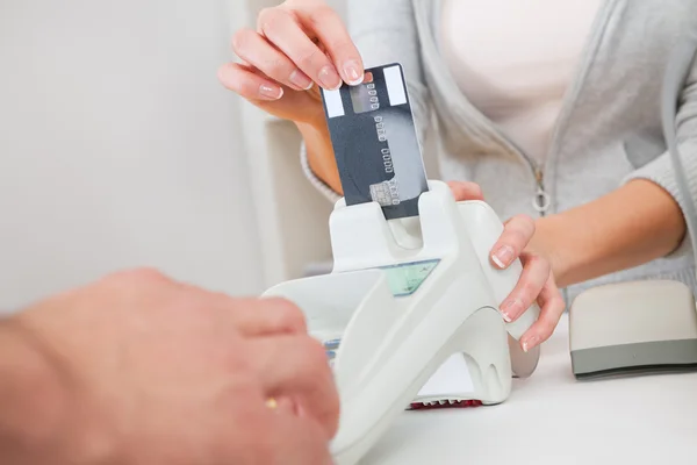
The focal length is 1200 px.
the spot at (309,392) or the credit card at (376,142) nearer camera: the spot at (309,392)
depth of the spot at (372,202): 25 inches
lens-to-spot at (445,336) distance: 24 inches
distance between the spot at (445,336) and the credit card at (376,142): 4 inches
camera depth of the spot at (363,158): 25 inches
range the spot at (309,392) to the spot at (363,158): 8 inches
